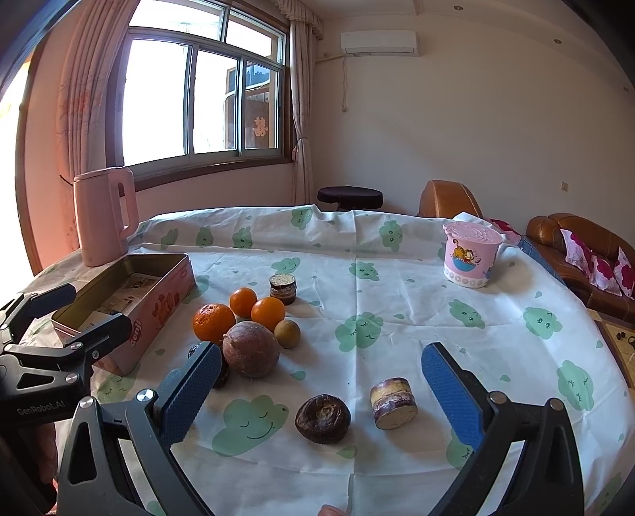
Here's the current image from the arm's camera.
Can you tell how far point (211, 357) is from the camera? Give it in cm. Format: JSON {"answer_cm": 10}
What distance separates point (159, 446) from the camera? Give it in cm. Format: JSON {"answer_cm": 4}
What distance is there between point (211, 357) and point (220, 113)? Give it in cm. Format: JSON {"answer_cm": 198}
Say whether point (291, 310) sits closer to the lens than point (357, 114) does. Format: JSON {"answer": true}
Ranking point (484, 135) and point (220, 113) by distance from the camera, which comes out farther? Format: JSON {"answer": "point (484, 135)"}
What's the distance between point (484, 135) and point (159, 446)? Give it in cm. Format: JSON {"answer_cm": 269}
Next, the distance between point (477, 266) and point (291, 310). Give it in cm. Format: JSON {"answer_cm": 28}
